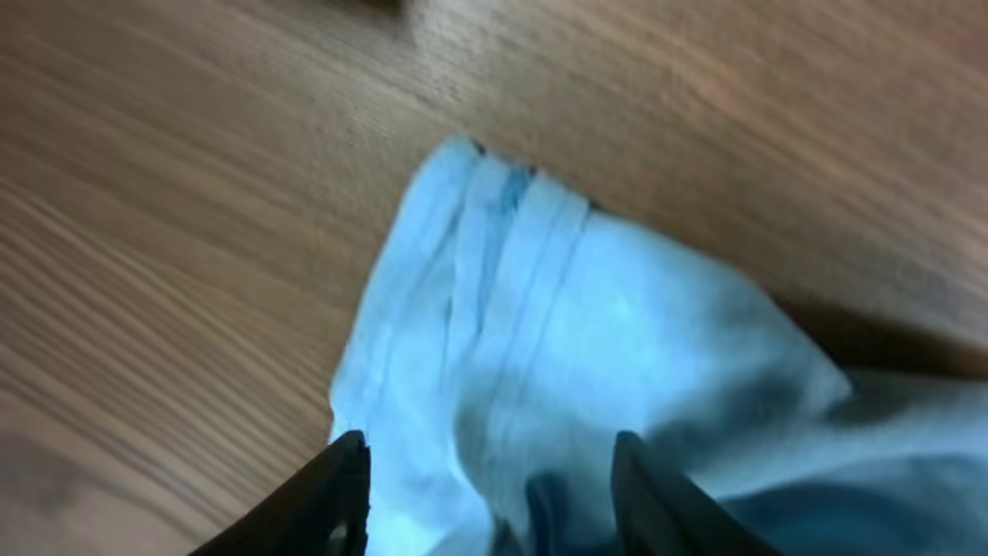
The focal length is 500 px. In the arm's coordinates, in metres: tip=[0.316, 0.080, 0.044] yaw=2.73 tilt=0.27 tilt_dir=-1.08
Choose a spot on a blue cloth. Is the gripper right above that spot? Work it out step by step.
Blue cloth: at (553, 331)
Spot straight below the gripper: (524, 362)
Gap right in the picture ≈ 0.007 m
Gap up in the picture ≈ 0.009 m
Picture right, in the arm's axes = (cos(yaw), sin(yaw)) = (cos(2.73), sin(2.73)) = (-0.916, 0.400)
Picture up, in the arm's axes = (-sin(yaw), cos(yaw)) = (-0.400, -0.916)
Move = gap right × picture right + gap up × picture up = 0.007 × (-0.916, 0.400) + 0.009 × (-0.400, -0.916) = (-0.010, -0.005) m
Target = tip + move = (0.316, 0.080) + (-0.010, -0.005) = (0.306, 0.075) m
Length of the move = √((-0.010)² + (-0.005)²) = 0.011 m
Lined up (within 0.02 m)? 0.011 < 0.02, so yes
